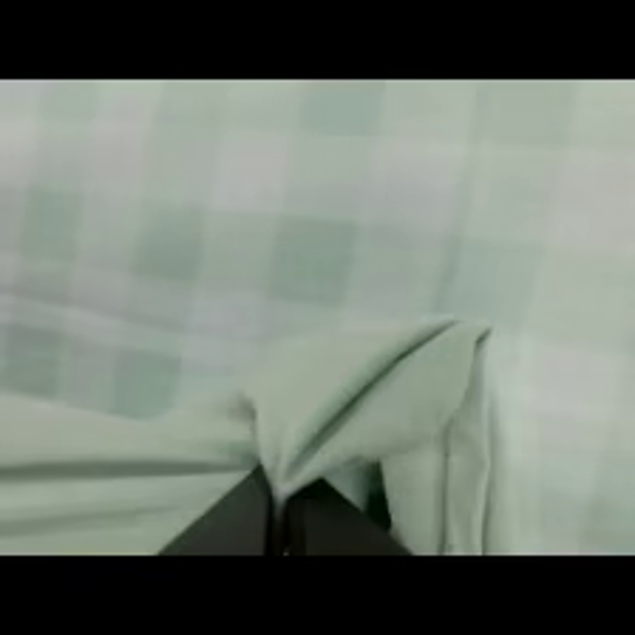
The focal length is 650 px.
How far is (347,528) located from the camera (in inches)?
5.66

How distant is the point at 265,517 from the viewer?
0.501 ft

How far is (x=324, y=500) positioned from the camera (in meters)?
0.162
